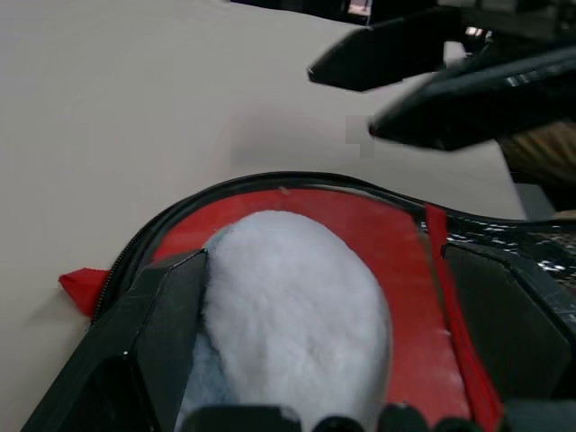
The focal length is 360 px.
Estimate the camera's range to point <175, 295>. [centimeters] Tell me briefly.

Around 8 cm.

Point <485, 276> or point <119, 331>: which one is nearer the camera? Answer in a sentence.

Point <119, 331> is closest.

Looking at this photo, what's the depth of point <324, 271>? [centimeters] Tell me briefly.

Roughly 10 cm.

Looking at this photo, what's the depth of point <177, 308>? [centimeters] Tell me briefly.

8 cm, roughly.

